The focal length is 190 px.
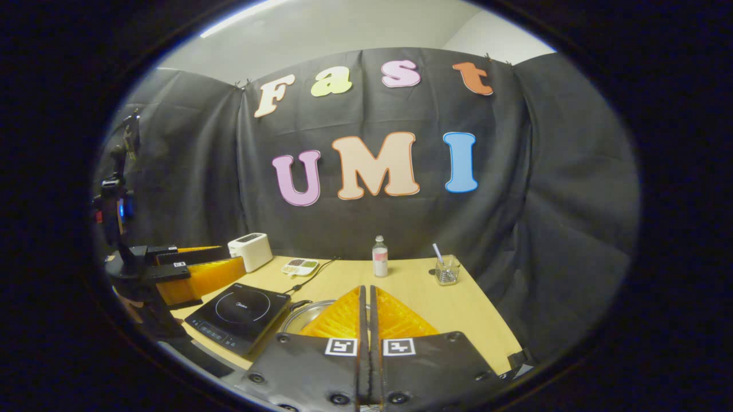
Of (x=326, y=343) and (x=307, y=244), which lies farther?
(x=307, y=244)

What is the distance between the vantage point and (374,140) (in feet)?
2.496

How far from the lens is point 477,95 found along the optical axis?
623 mm

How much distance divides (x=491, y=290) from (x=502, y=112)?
1.169 meters

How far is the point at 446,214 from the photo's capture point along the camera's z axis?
2.645ft

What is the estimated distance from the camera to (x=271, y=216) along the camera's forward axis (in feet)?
3.005

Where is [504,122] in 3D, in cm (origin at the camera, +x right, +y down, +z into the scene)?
(69.6, -51.4, 63.4)

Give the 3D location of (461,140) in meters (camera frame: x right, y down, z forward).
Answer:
(0.429, -0.370, 0.709)

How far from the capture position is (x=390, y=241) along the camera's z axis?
0.871 m

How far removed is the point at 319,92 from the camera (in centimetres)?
72.5

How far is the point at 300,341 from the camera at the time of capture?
0.062 meters

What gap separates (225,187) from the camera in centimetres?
80.0

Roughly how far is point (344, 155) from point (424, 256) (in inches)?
26.57

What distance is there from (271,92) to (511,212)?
1.539 meters

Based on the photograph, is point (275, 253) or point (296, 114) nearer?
point (296, 114)

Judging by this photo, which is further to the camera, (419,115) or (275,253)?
(275,253)

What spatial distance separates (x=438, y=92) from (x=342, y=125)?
0.510 meters

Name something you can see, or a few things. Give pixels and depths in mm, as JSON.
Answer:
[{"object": "pot", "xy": [303, 315], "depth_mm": 421}, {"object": "toaster", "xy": [250, 250], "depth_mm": 684}, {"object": "table", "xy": [458, 306], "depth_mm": 476}, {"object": "induction cooktop", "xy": [240, 313], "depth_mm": 351}, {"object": "divided dish", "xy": [302, 266], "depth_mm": 764}]
